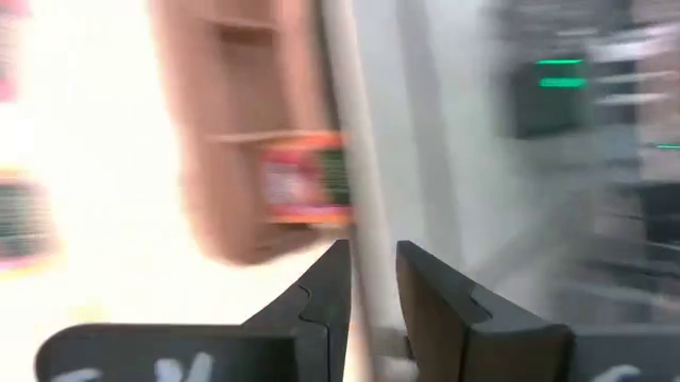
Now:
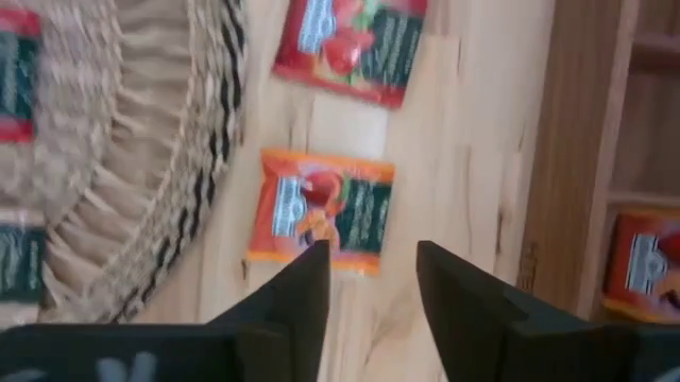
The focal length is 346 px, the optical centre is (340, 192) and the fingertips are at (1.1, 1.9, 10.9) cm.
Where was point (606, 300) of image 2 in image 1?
[271, 217]
